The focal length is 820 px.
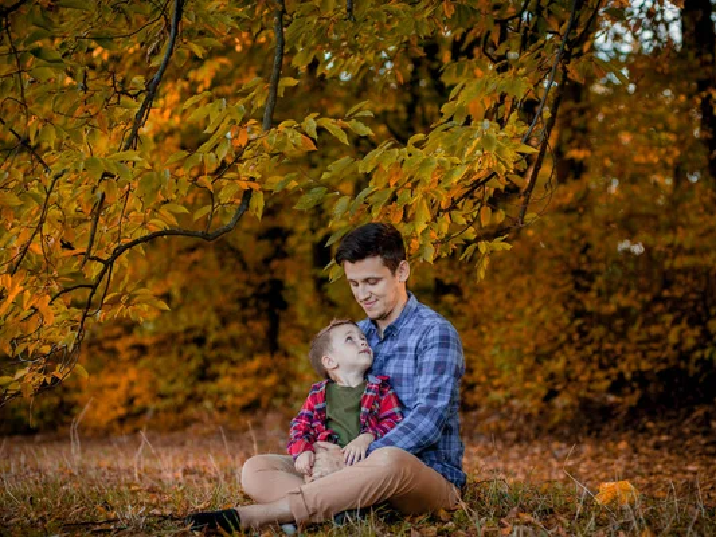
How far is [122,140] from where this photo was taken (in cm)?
399

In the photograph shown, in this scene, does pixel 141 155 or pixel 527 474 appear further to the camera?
pixel 527 474

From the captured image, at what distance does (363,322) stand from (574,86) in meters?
5.96

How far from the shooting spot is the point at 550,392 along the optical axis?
9.03 meters

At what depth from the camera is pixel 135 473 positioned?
5430 mm

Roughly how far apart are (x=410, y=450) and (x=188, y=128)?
7.08 metres

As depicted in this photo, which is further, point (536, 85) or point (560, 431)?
point (560, 431)

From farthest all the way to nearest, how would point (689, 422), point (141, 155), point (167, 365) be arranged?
point (167, 365) → point (689, 422) → point (141, 155)

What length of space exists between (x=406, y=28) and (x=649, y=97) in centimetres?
429

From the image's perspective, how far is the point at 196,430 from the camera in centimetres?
1104

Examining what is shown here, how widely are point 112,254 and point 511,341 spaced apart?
18.8 feet

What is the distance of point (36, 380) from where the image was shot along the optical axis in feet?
11.4

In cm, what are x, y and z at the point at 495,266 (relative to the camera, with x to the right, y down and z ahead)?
(146, -2, 870)

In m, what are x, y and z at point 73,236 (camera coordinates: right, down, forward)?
(-1.23, -0.14, 3.56)

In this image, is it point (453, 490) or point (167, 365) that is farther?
point (167, 365)

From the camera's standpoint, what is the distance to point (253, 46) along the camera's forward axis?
7.95m

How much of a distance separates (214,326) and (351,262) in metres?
7.88

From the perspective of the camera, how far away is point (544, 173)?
954 cm

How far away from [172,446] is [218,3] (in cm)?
670

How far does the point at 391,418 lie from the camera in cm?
344

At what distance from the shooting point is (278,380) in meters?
11.1

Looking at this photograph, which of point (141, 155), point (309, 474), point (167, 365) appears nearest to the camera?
point (309, 474)

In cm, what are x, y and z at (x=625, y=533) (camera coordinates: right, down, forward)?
(98, 97, 298)
